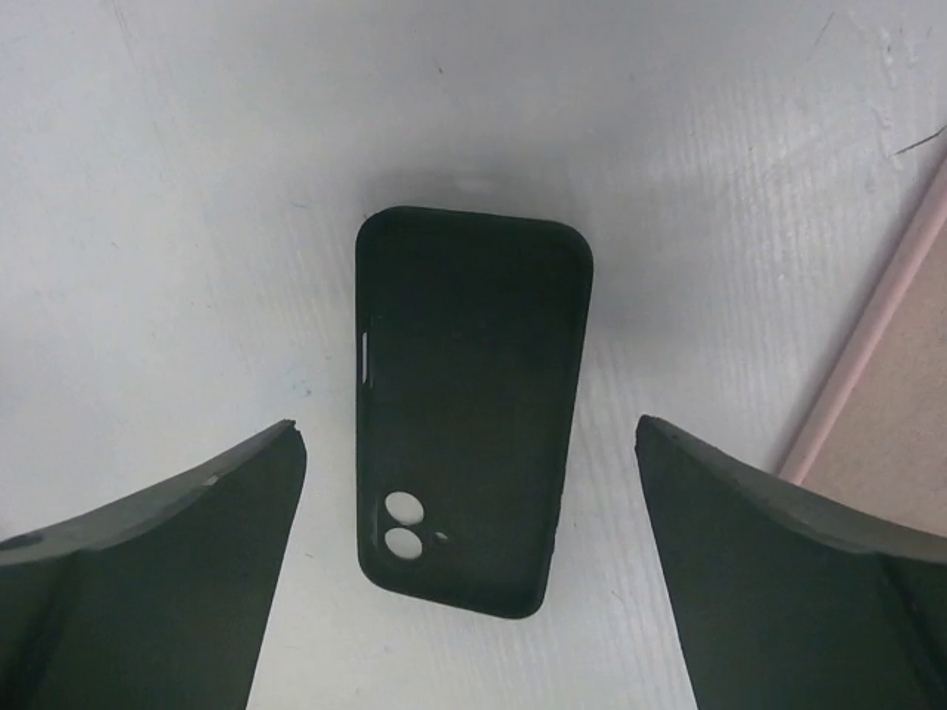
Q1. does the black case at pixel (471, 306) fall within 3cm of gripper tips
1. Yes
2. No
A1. 2.

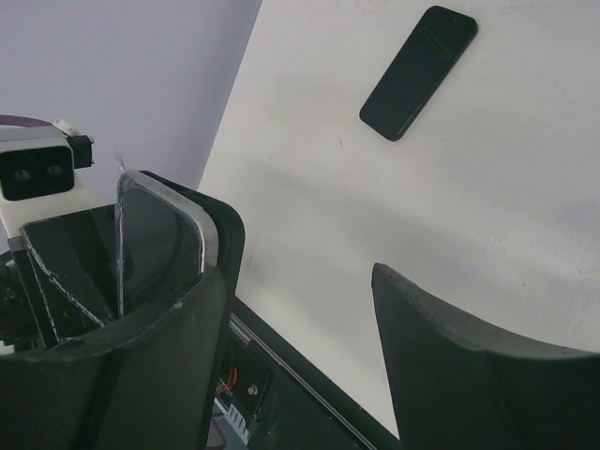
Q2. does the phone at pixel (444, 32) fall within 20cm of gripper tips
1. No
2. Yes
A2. 1.

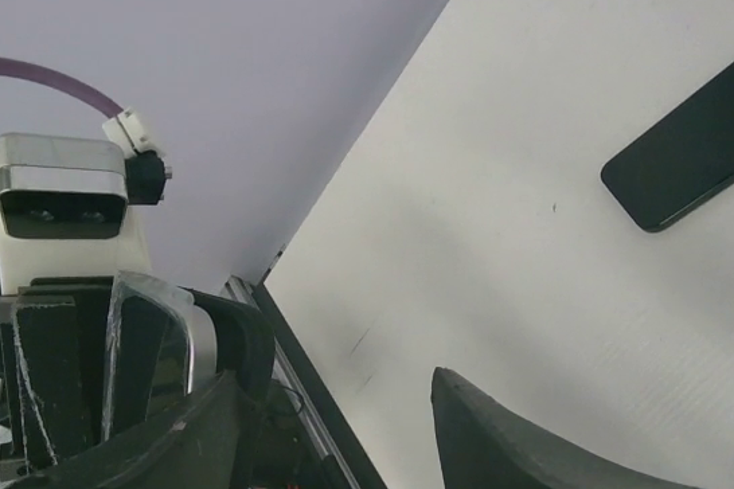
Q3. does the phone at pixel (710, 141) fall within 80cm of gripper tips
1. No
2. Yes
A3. 2.

